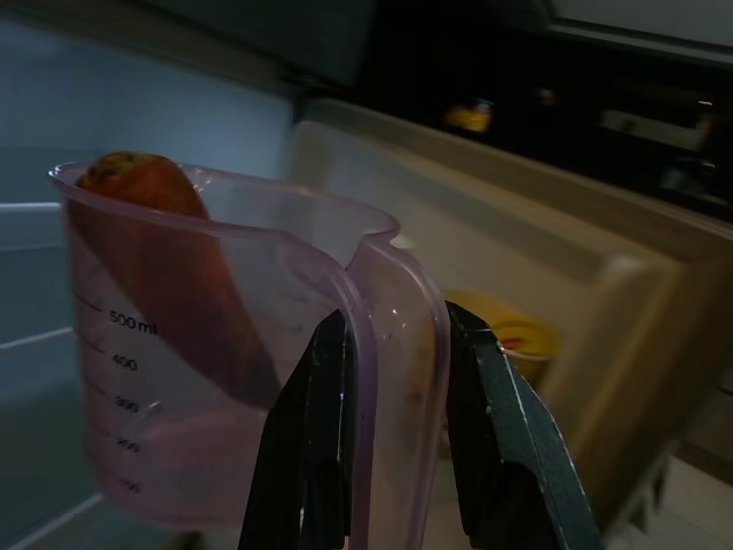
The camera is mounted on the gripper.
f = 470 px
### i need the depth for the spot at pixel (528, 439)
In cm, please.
6.8

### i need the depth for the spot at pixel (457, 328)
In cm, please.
8.9

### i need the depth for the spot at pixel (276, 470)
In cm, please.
6.7

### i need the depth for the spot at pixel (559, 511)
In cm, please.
6.0

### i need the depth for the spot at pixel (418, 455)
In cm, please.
10.1

